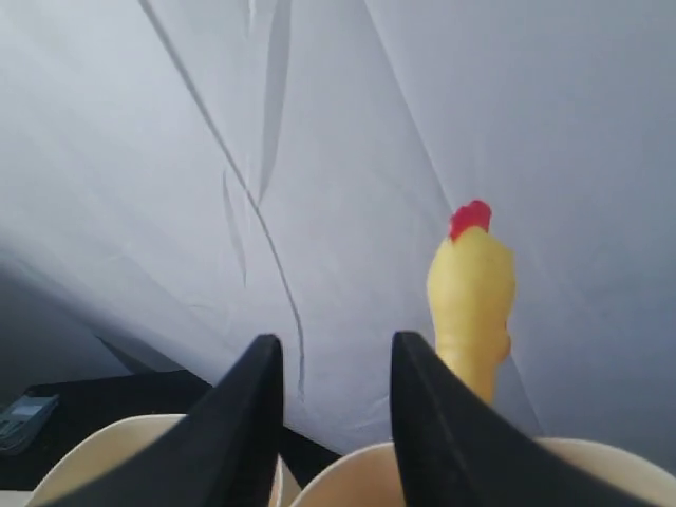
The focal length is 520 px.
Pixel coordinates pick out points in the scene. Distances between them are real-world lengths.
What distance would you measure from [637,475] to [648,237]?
0.653ft

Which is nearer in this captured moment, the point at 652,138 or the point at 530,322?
the point at 652,138

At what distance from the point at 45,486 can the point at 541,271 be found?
364 mm

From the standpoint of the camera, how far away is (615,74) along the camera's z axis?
29.0 centimetres

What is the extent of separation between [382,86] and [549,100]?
0.327 ft

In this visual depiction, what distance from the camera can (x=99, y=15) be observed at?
0.349 m

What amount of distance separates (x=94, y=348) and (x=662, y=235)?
893mm

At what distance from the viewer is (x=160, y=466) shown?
6.8 cm

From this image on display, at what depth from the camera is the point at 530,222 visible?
0.368 m

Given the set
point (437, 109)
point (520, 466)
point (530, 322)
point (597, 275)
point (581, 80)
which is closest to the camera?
point (520, 466)

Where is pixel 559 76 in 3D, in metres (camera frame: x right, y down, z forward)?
(0.127, -0.088, 0.298)

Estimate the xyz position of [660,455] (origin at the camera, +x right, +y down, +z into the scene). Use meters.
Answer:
(0.300, 0.208, 0.485)

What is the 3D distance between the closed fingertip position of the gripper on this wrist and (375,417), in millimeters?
494

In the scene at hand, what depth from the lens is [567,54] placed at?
0.289 metres

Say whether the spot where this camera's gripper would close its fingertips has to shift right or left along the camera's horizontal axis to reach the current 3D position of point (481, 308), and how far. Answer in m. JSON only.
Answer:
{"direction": "right", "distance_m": 0.058}

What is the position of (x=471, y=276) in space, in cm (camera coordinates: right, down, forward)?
(5.4, 1.8, 21.0)

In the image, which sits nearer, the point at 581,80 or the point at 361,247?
the point at 581,80

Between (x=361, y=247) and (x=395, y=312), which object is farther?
(x=395, y=312)

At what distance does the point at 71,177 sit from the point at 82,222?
0.055m

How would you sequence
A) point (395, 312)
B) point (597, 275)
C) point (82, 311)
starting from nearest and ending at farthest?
point (597, 275), point (395, 312), point (82, 311)

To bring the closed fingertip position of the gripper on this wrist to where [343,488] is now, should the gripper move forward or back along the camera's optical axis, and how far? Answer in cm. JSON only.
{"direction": "forward", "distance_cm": 13.8}

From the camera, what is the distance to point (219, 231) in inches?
18.02

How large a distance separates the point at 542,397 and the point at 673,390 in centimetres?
10.4

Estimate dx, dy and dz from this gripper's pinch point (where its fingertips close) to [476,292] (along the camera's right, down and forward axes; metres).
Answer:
(0.056, -0.008, 0.087)

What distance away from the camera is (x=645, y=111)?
299mm

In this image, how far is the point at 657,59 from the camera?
28.0 cm

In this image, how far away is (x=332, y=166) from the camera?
1.248 ft
